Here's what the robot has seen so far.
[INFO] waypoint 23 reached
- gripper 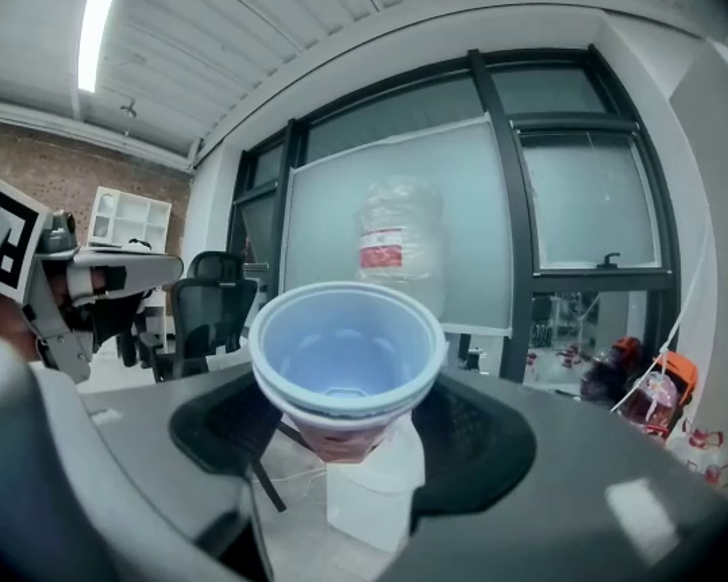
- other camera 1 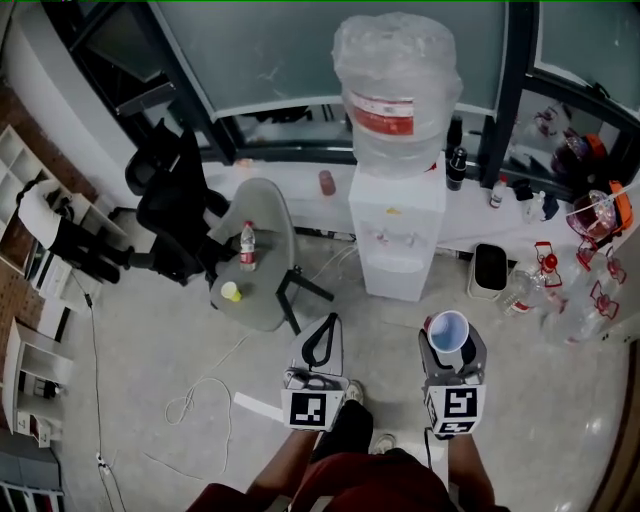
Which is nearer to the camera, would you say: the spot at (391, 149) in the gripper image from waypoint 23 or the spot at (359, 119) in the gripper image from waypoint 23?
the spot at (391, 149) in the gripper image from waypoint 23

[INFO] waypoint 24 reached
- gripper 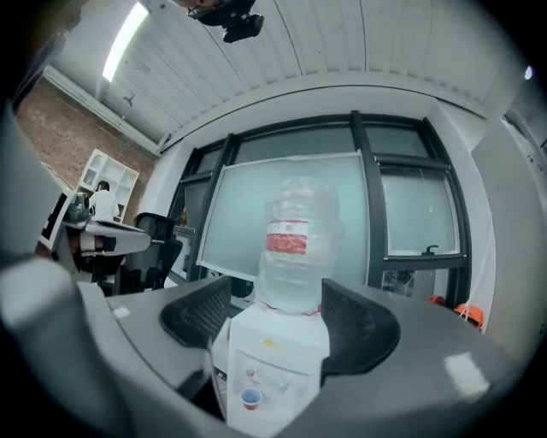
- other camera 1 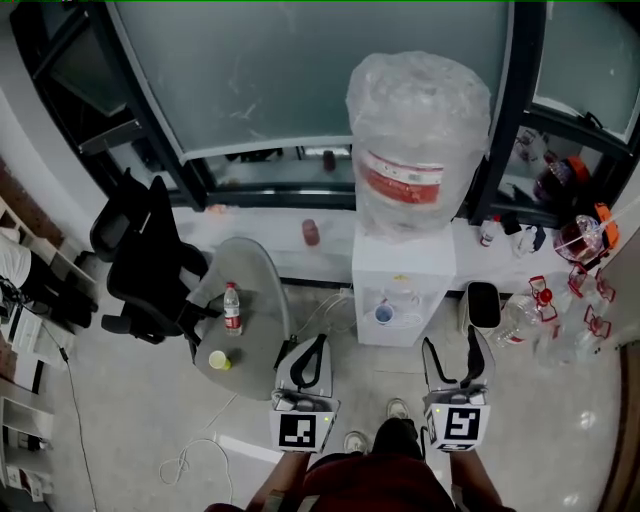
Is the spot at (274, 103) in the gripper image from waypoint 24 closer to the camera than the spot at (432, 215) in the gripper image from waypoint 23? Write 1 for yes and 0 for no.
0

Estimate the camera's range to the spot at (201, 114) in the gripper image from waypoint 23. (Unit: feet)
4.4 ft

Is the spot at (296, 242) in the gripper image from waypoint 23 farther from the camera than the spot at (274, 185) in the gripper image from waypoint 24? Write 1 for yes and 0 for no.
1

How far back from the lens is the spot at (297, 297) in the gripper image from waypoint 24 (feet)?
1.1 ft

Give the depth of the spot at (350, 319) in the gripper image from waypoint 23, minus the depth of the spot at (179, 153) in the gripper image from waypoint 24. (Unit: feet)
-5.3 ft

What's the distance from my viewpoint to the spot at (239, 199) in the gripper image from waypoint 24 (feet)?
4.3 ft

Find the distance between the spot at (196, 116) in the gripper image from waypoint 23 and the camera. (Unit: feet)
4.5 ft

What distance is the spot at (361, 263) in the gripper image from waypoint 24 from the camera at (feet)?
2.6 ft

